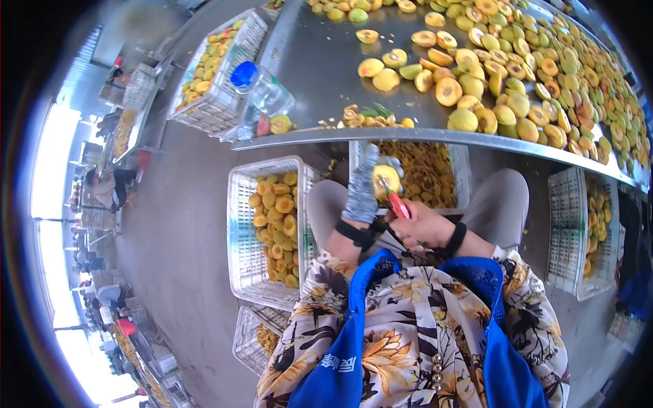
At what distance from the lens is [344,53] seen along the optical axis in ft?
1.668

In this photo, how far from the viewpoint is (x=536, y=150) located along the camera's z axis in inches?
12.28

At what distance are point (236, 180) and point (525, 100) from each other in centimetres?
100.9

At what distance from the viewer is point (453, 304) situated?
9.16 inches

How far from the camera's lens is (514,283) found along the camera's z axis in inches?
9.20

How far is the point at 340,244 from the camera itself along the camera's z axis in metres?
0.354

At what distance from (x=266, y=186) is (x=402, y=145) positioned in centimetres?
57.8

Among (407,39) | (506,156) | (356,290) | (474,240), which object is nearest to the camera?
(356,290)

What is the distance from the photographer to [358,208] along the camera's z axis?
34.7 centimetres

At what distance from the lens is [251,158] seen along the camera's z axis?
1058 millimetres

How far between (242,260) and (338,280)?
24.08 inches

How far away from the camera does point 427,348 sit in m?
0.182

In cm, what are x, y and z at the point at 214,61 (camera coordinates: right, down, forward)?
(-50.2, -57.0, 52.1)

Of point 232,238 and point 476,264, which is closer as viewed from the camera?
point 476,264

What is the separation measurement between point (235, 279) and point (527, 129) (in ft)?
3.521

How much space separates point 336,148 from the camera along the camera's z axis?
0.911m

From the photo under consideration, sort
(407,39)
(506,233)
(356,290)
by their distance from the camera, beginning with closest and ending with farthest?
(356,290) < (506,233) < (407,39)

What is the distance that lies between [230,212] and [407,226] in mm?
692

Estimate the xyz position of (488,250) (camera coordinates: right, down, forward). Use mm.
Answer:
(229, 64, 274)

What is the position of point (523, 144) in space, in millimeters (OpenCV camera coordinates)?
(400, -150, 325)

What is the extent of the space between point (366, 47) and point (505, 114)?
0.455 meters

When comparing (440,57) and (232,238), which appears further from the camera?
(232,238)
